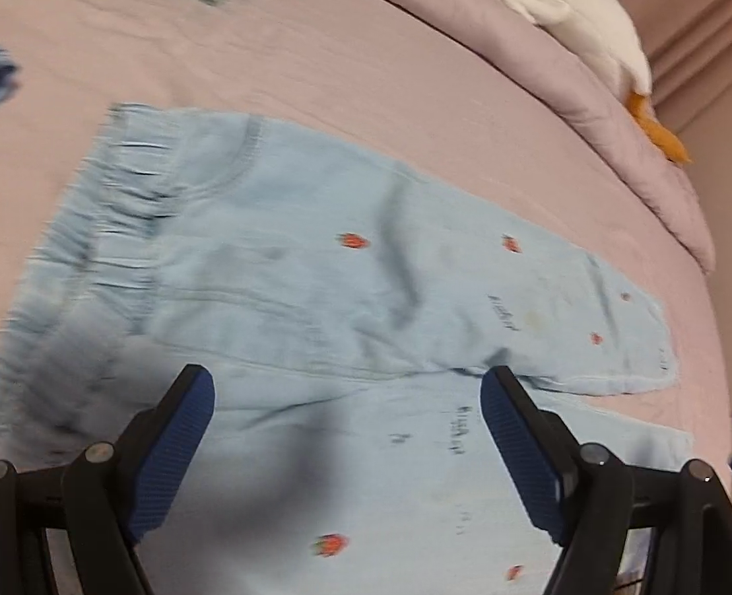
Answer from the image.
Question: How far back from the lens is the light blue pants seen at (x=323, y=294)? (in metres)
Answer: Estimated at 0.194 m.

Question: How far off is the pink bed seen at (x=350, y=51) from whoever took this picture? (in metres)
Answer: I'd say 0.340 m.

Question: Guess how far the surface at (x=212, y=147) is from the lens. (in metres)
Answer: Approximately 0.195 m.

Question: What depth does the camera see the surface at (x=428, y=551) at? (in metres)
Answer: Its depth is about 0.193 m.

